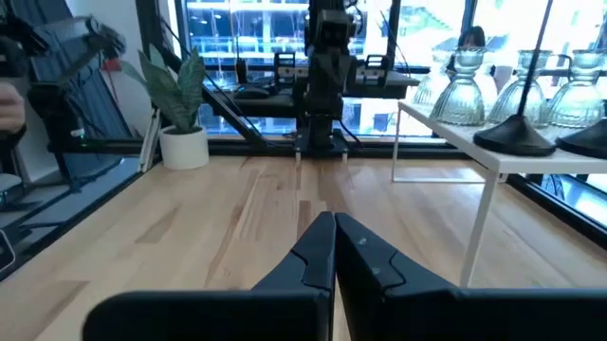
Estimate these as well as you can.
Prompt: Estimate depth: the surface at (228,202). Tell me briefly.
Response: 512 mm from the camera.

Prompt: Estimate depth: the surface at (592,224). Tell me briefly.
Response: 430 mm from the camera.

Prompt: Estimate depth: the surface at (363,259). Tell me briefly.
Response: 70 mm from the camera.

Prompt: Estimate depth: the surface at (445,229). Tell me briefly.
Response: 442 mm from the camera.

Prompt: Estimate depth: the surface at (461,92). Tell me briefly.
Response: 381 mm from the camera.

